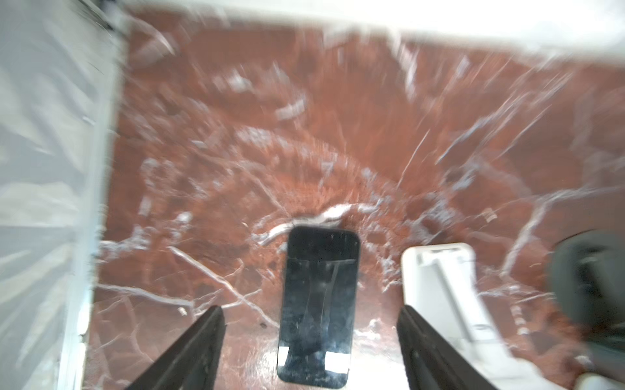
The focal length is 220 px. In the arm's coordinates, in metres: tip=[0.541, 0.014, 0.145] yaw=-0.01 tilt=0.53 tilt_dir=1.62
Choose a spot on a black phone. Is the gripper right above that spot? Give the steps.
Black phone: at (322, 251)
Where the gripper would land: (313, 257)
Gap right in the picture ≈ 0.009 m
Gap up in the picture ≈ 0.006 m
Picture right, in the arm's axes = (cos(yaw), sin(yaw)) = (cos(-0.01), sin(-0.01)) = (1.000, -0.010)
Picture up, in the arm's axes = (-sin(yaw), cos(yaw)) = (0.010, 1.000)
Move = gap right × picture right + gap up × picture up = 0.009 × (1.000, -0.010) + 0.006 × (0.010, 1.000) = (0.009, 0.006) m
Target = tip + move = (0.541, 0.014) + (0.009, 0.006) = (0.550, 0.020) m
Length of the move = √(0.009² + 0.006²) = 0.011 m
Lined up (within 0.02 m)? 0.011 < 0.02, so yes
